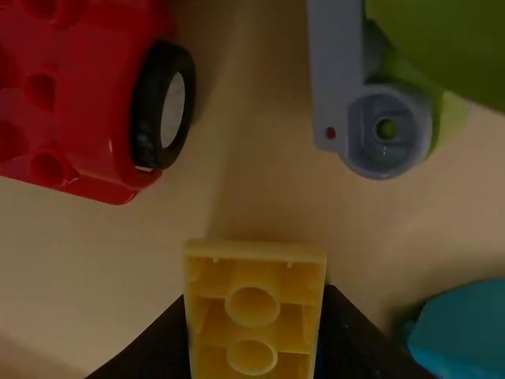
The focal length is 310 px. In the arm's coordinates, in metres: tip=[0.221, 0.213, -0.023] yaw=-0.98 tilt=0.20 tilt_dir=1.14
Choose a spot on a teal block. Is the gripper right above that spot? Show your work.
Teal block: pixel (461, 328)
Spot straight below the gripper: (260, 304)
Error right in the picture ≈ 0.054 m
Error up in the picture ≈ 0.003 m
Picture right, in the arm's axes = (cos(yaw), sin(yaw)) = (cos(-0.98), sin(-0.98)) = (0.557, -0.830)
Picture up, in the arm's axes = (-sin(yaw), cos(yaw)) = (0.830, 0.557)
Move = error right × picture right + error up × picture up = 0.054 × (0.557, -0.830) + 0.003 × (0.830, 0.557) = (0.033, -0.043) m
Goal = tip + move = (0.221, 0.213) + (0.033, -0.043) = (0.254, 0.170) m
Length of the move = √(0.033² + (-0.043)²) = 0.054 m
Lined up (within 0.02 m)? 0.054 ≥ 0.02, so no
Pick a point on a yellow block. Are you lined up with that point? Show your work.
Yellow block: pixel (254, 312)
Spot straight below the gripper: (260, 304)
Error right in the picture ≈ 0.000 m
Error up in the picture ≈ 0.011 m (as if seen from straight overhead; perspective puts the point's pixel below the landing spot)
Picture right, in the arm's axes = (cos(yaw), sin(yaw)) = (cos(-0.98), sin(-0.98)) = (0.557, -0.830)
Picture up, in the arm's axes = (-sin(yaw), cos(yaw)) = (0.830, 0.557)
Move = error right × picture right + error up × picture up = 0.000 × (0.557, -0.830) + 0.011 × (0.830, 0.557) = (0.009, 0.006) m
Goal = tip + move = (0.221, 0.213) + (0.009, 0.006) = (0.230, 0.219) m
Length of the move = √(0.009² + 0.006²) = 0.011 m
Lined up (within 0.02 m)? 0.011 < 0.02, so yes
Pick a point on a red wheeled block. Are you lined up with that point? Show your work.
Red wheeled block: pixel (87, 103)
Spot straight below the gripper: (260, 304)
Error right in the picture ≈ -0.026 m
Error up in the picture ≈ 0.061 m
Picture right, in the arm's axes = (cos(yaw), sin(yaw)) = (cos(-0.98), sin(-0.98)) = (0.557, -0.830)
Picture up, in the arm's axes = (-sin(yaw), cos(yaw)) = (0.830, 0.557)
Move = error right × picture right + error up × picture up = -0.026 × (0.557, -0.830) + 0.061 × (0.830, 0.557) = (0.036, 0.056) m
Goal = tip + move = (0.221, 0.213) + (0.036, 0.056) = (0.257, 0.269) m
Length of the move = √(0.036² + 0.056²) = 0.067 m
Lined up (within 0.02 m)? 0.067 ≥ 0.02, so no
